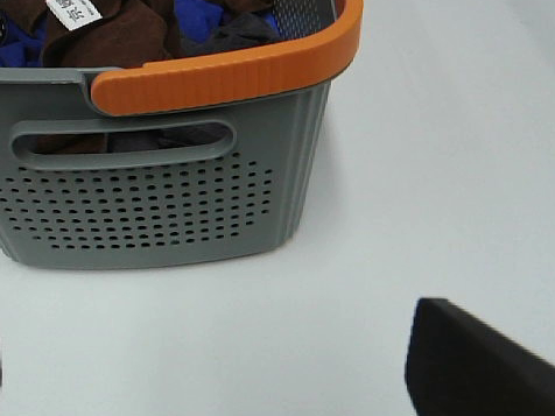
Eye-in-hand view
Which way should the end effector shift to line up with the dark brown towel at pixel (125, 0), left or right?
Left
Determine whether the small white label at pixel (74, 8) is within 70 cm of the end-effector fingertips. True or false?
True
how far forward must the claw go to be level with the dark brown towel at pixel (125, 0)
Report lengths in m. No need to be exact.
0.36 m
